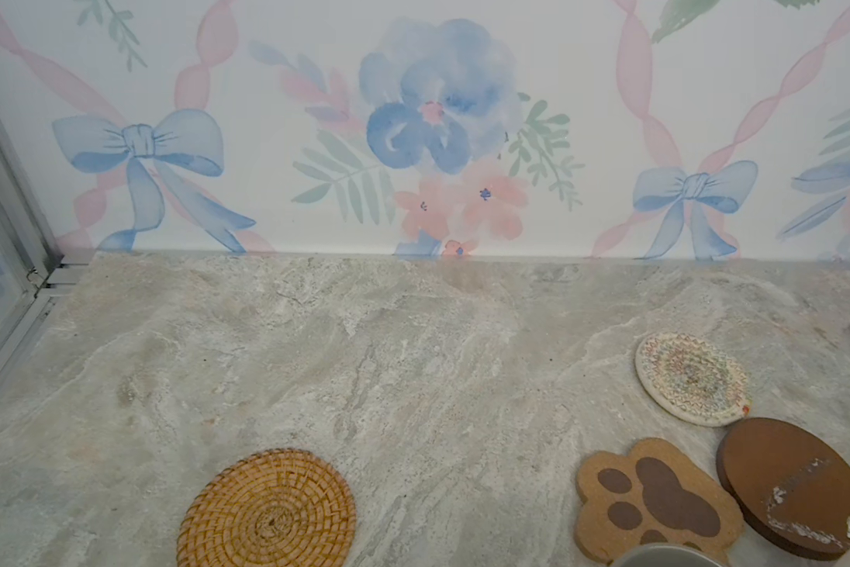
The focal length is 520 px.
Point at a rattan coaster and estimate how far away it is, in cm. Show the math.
Location: (269, 521)
Edge pixels: (192, 503), (343, 561)
Apparent span = √((343 − 192)² + (561 − 503)²) = 162 px
Actual span ≈ 10.4 cm
Distance from the camera = focal length × actual span ÷ apparent span = 520 × 10.4 ÷ 162 = 33.4 cm
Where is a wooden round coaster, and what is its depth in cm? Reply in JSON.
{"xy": [796, 489], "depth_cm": 38.4}
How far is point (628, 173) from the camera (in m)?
0.558
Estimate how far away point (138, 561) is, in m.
0.312
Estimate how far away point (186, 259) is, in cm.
50.7
